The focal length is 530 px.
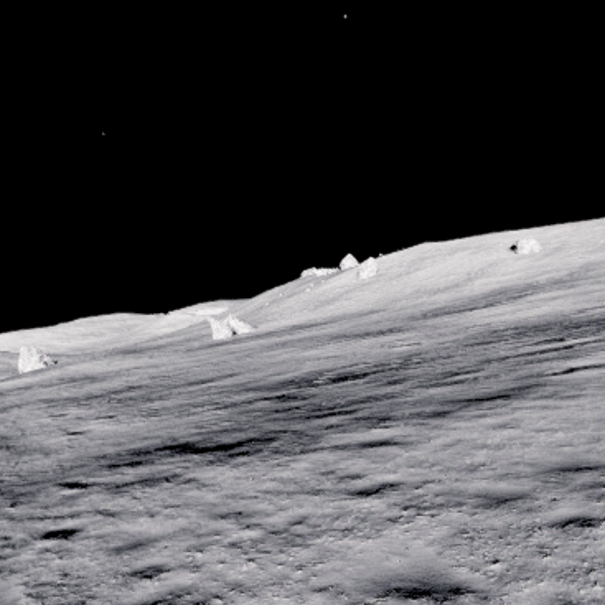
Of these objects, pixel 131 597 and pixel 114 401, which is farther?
pixel 114 401

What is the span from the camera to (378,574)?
606 centimetres

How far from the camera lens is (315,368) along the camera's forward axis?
2786 cm

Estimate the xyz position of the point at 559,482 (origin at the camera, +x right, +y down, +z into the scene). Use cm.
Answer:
(388, 276, 785)

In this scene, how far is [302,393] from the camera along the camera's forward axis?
20.6 metres

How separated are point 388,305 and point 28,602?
61.1 m

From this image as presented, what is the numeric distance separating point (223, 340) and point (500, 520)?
61.2 meters

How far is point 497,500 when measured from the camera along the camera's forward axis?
759cm

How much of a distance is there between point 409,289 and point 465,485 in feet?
217

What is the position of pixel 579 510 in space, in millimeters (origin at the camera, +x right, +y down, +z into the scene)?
(3661, 2786, 6842)

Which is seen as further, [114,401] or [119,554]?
[114,401]

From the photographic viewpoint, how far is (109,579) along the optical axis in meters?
7.12

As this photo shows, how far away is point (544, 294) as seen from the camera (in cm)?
4538

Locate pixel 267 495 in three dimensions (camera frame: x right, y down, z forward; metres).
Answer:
(-0.65, 3.64, 9.51)

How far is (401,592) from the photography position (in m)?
5.60

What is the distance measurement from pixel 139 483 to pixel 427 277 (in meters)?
68.9

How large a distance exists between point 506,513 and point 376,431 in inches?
226

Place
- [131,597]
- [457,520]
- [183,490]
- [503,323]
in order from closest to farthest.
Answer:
[131,597], [457,520], [183,490], [503,323]

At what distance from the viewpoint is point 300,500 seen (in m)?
8.97

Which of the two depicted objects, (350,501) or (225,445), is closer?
(350,501)

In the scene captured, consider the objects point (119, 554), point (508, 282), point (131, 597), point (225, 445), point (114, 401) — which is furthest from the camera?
point (508, 282)

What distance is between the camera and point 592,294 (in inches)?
1545

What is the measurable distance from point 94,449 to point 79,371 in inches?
1719
